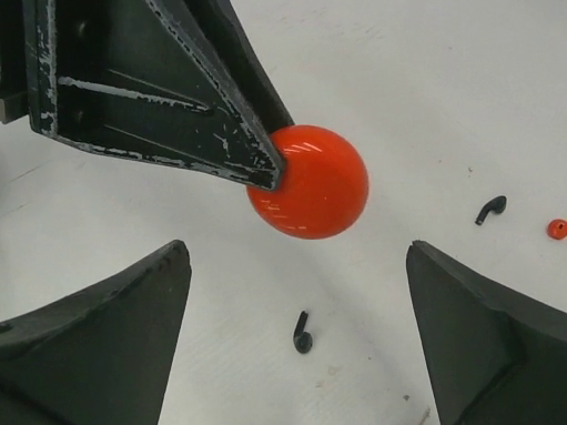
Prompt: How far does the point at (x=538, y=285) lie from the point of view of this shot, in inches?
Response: 12.7 in

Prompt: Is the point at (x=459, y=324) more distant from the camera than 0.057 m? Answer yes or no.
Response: Yes

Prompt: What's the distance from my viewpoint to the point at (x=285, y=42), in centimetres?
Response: 51.8 cm

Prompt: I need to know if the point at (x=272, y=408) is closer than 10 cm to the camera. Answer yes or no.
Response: No

